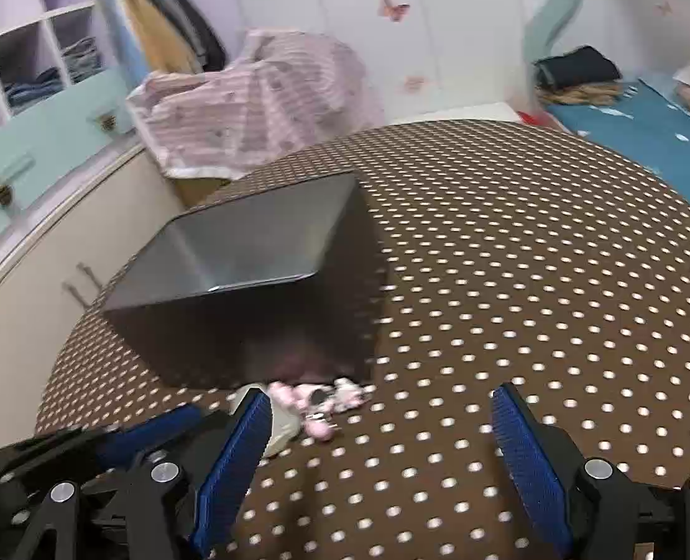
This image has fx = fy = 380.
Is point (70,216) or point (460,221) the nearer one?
Point (460,221)
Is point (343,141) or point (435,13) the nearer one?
Point (343,141)
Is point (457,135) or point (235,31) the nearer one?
Point (457,135)
